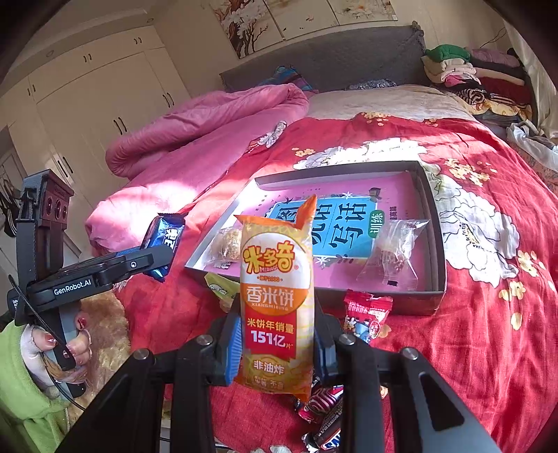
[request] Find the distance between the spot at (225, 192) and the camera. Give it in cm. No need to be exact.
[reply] About 46 centimetres from the camera.
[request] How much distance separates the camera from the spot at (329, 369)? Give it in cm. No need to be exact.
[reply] Approximately 7 centimetres.
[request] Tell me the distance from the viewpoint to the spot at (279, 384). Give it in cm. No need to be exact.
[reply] Close to 9 centimetres.
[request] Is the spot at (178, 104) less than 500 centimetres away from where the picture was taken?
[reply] Yes.
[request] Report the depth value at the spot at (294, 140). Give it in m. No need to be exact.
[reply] It's roughly 0.56 metres from the lens.
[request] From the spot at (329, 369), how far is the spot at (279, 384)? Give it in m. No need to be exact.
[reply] Looks like 0.03 metres.
